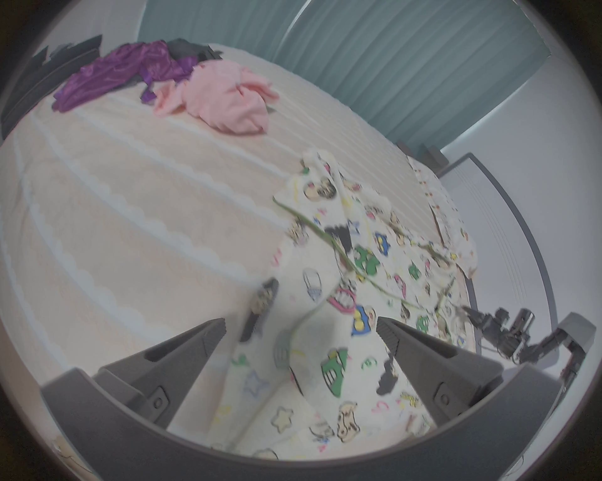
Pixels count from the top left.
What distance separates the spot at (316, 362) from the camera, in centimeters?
13.3 cm

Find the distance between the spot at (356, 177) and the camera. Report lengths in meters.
0.349 m

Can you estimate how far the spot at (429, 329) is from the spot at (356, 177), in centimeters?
36.3 cm

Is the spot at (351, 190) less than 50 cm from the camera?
Yes

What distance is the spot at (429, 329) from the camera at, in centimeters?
24.3 cm

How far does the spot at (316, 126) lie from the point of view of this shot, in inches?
15.3 in

